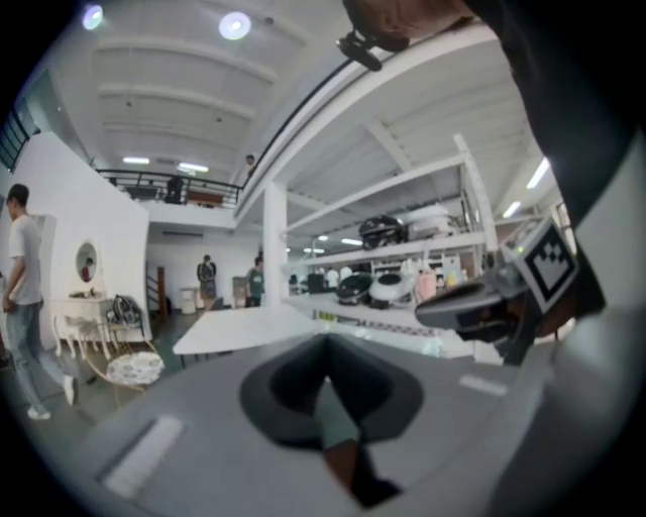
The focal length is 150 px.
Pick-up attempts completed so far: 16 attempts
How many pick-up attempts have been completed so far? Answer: 16 attempts
Give me the range from the camera to point (295, 297). Answer: ~1.85 metres
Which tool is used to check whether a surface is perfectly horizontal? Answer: A spirit level
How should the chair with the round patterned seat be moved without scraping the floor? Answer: Lift it by its frame.
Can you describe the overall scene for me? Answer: This is a wide fisheye view of a bright indoor space with white walls, a high ceiling and an upper level with a dark railing. Several people are standing or walking around, and there are shelves of assorted items on the right and a vanity with an oval mirror on the left. Part of a person in dark clothing is close to the camera at the upper right.
Seen from the camera, which is farther off, point (351, 290) or point (387, 320)? Answer: Point (351, 290)
What's the distance from my viewpoint to point (380, 300)? Answer: ~1.00 metres
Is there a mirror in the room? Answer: Yes, there is an oval mirror on the left side of the room.
